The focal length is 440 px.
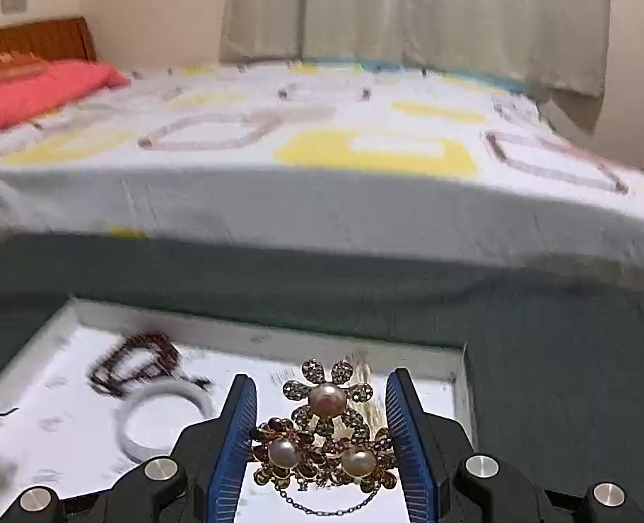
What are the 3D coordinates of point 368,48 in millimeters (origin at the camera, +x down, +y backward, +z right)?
(-873, -1617, 190)

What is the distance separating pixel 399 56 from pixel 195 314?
162.8cm

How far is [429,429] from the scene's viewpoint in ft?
0.286

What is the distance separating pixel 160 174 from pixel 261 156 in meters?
0.135

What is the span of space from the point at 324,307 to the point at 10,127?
1.141 meters

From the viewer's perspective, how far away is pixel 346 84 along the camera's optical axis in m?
1.232

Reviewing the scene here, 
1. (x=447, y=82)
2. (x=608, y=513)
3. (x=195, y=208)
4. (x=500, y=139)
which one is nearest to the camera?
(x=608, y=513)

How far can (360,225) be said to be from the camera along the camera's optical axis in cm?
48.9

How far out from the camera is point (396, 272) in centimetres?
45.2

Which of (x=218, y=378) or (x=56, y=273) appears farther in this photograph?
(x=56, y=273)

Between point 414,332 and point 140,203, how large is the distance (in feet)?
1.293

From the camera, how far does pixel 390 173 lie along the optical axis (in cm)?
47.6

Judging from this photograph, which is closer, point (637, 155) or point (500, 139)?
point (500, 139)

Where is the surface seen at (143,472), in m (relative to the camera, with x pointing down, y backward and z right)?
(0.040, -0.071, -0.034)

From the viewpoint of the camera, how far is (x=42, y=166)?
0.586 meters

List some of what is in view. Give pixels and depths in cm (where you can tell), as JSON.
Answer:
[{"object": "pearl flower brooch", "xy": [322, 435], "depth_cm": 11.4}, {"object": "tray", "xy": [464, 392], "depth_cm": 26.2}, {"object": "bangle", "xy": [167, 420]}, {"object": "dark bead bracelet", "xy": [136, 360]}]

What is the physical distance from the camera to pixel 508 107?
114.3cm

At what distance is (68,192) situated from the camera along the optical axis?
0.567 meters
